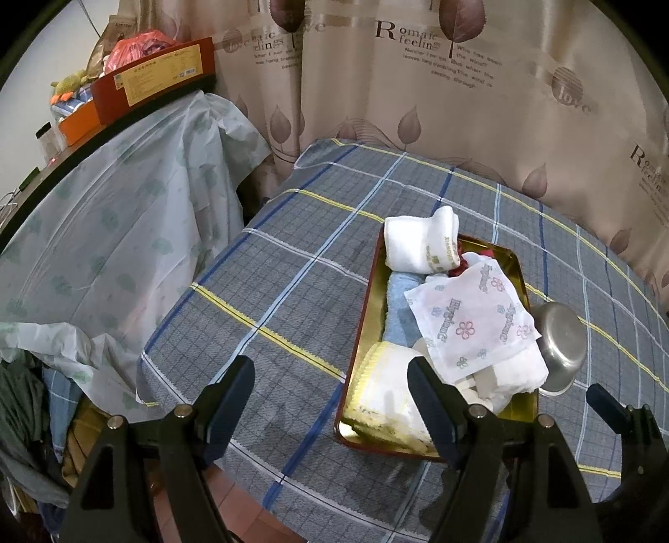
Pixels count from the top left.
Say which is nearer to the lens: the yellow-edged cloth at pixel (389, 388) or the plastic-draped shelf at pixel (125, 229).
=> yellow-edged cloth
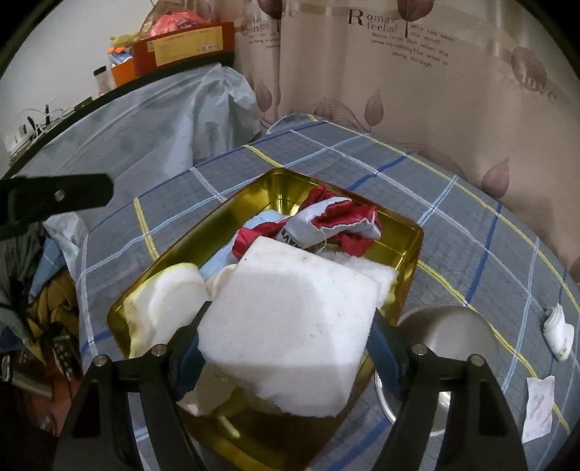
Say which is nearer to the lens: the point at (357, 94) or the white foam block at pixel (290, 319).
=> white foam block at pixel (290, 319)
